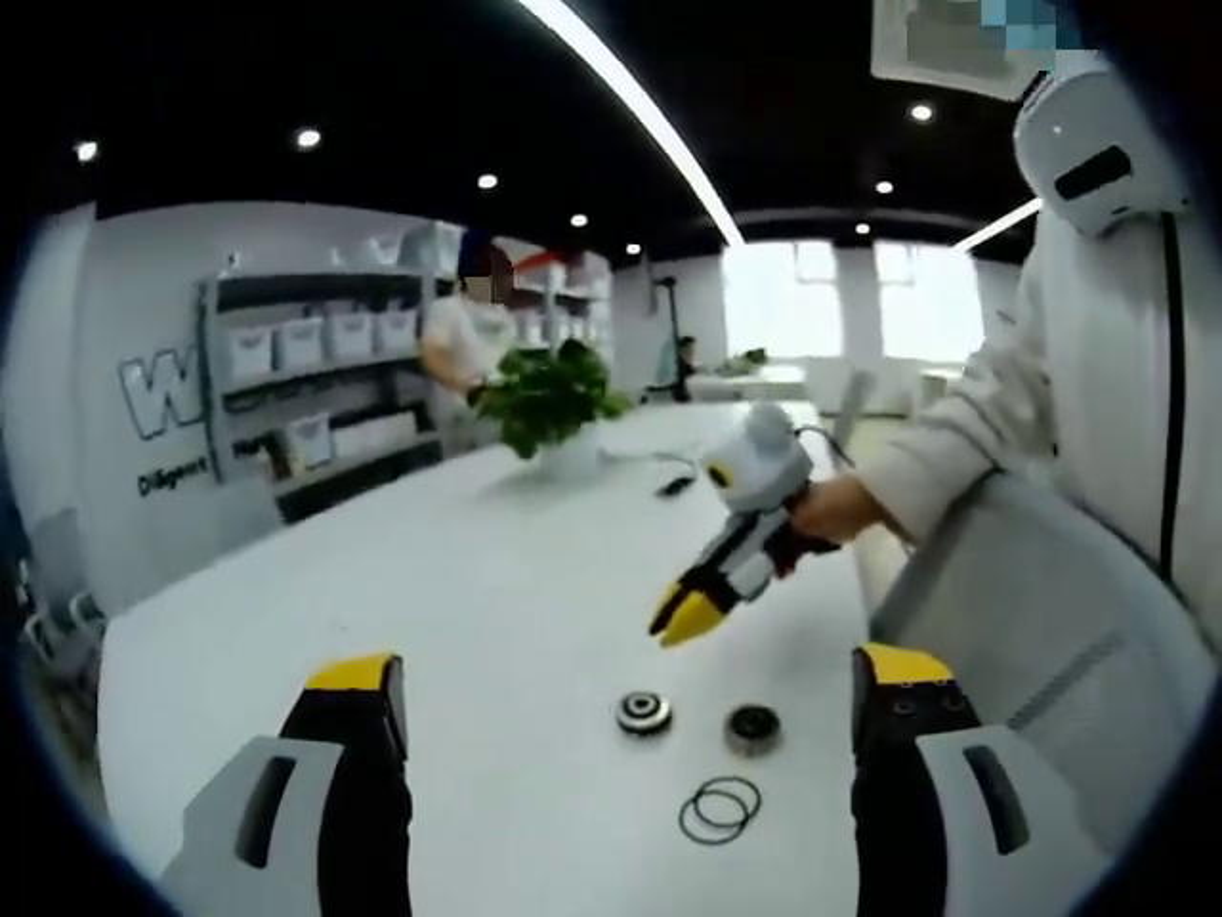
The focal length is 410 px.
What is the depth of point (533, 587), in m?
0.500
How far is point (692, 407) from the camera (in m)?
1.910
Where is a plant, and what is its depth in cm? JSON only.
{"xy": [545, 396], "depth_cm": 85.5}
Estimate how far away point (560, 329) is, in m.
3.919
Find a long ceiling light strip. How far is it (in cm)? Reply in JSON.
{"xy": [673, 148], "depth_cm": 219.4}
